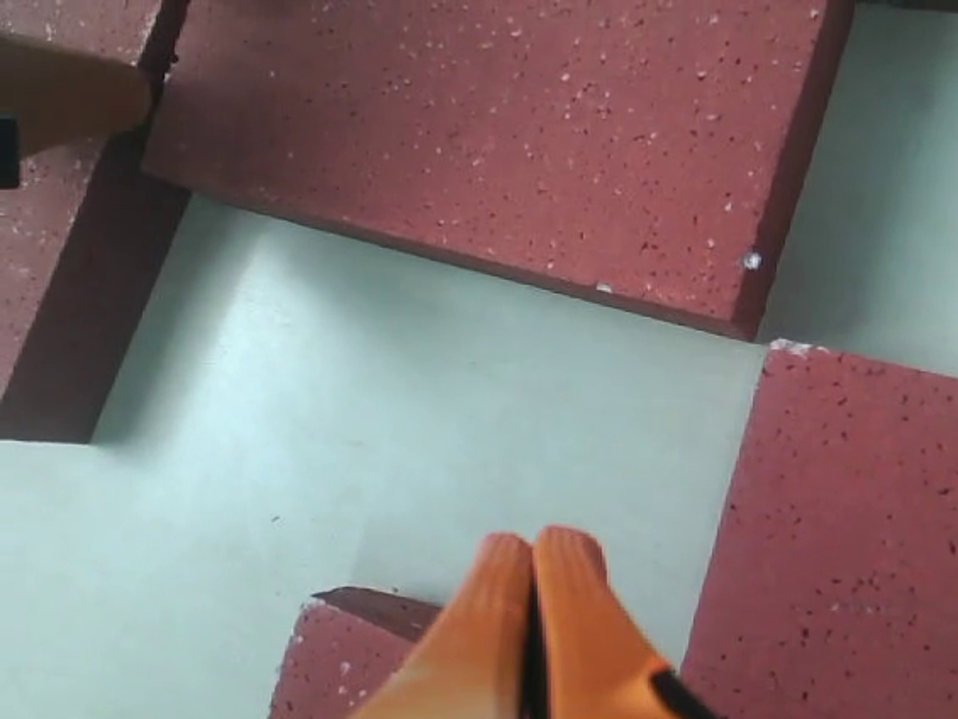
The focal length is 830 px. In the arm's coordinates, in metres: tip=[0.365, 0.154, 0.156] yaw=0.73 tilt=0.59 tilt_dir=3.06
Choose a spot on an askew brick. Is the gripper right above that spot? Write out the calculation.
Askew brick: pixel (891, 628)
Going straight down, the gripper lands at: (712, 515)
Gap right in the image ≈ 0.045 m
Gap up in the image ≈ -0.024 m
Image right, in the arm's axes = (cos(yaw), sin(yaw)) = (cos(0.73), sin(0.73)) = (0.745, 0.667)
Image up, in the arm's axes = (-sin(yaw), cos(yaw)) = (-0.667, 0.745)
Move = gap right × image right + gap up × image up = 0.045 × (0.745, 0.667) + (-0.024) × (-0.667, 0.745) = (0.050, 0.012) m
New position = tip + move = (0.365, 0.154) + (0.050, 0.012) = (0.415, 0.166) m
Length of the move = √(0.050² + 0.012²) = 0.051 m
Lined up (within 0.02 m)? 0.051 ≥ 0.02, so no
